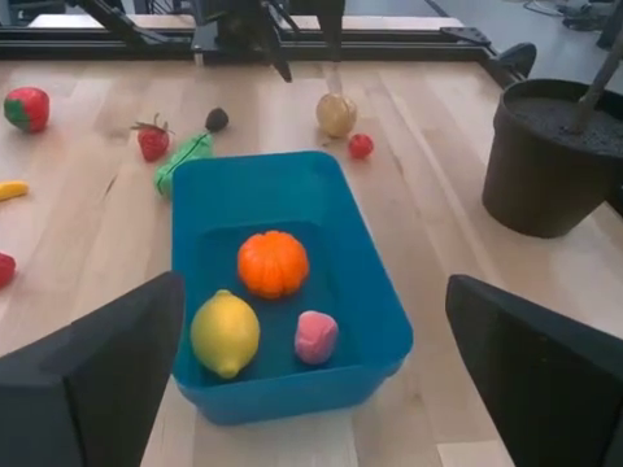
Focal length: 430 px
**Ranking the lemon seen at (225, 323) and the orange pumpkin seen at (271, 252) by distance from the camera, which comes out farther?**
orange pumpkin

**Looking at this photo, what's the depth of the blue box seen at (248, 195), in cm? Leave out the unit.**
35.5

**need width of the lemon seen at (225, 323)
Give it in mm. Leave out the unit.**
43

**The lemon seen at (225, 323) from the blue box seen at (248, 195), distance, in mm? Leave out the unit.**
133

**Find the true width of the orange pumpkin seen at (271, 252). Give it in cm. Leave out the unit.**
5.1

